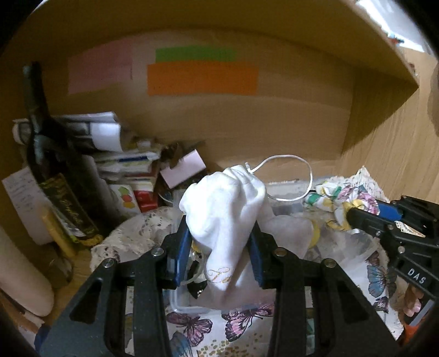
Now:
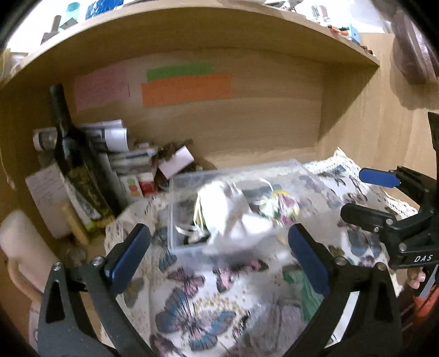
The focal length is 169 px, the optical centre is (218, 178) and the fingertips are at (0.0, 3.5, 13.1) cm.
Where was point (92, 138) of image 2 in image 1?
[75, 134]
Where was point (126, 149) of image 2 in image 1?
[119, 150]
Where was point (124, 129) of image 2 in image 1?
[117, 125]
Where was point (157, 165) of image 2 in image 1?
[159, 171]
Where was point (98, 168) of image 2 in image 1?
[81, 173]
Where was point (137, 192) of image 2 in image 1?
[132, 204]
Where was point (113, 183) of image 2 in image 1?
[101, 192]
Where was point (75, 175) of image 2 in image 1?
[49, 187]
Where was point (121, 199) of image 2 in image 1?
[111, 210]
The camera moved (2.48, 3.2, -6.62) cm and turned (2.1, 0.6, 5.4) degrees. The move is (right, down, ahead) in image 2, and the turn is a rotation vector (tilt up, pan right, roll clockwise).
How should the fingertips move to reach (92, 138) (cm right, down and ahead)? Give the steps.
In image 1: (75, 134)
Lens distortion: too large to triangulate
Depth ≈ 20.6 cm
Right of the camera ≈ -19.8 cm
Down from the camera ≈ -6.3 cm
Offset = (right, down, depth) - fingertips = (-19.8, -6.3, 20.6) - (0.0, 3.5, 13.1) = (-19.8, -9.8, 7.5) cm
If I closed now, would that point be between the fingertips? no
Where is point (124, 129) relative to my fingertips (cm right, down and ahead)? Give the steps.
In image 1: (117, 125)
Lens distortion: noticeable, but triangulation still works here
With the camera's turn undone = (117, 125) rotated by (-2.1, -0.6, -5.4) degrees = (111, 141)
Shift in x = 111 - 124 = -13 px
Pixels from centre = 111 - 218 = -107 px
Depth = (focal length · move right - pixels from centre · move ahead) / shift = (169 · 2.48 - (-107) · (-6.62)) / (-13) = (419.12 - 708.34) / (-13) = -289.22 / (-13) = 22.2 cm
Right of the camera ≈ -14.3 cm
Down from the camera ≈ -7.4 cm
Offset = (right, down, depth) - fingertips = (-14.3, -7.4, 22.2) - (0.0, 3.5, 13.1) = (-14.3, -10.9, 9.1) cm
If I closed now, would that point be between the fingertips? no
